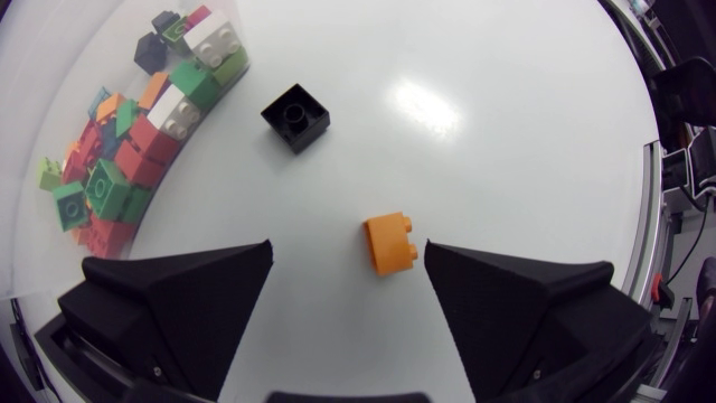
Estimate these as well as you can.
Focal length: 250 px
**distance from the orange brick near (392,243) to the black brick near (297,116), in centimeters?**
10.1 cm

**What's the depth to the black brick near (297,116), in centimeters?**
16.4 cm

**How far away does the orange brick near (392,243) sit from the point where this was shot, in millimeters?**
128 mm

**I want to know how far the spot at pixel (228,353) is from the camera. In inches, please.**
2.7 in

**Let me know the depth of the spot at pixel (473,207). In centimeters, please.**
16.3 cm

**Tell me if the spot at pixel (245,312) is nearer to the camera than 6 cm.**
No

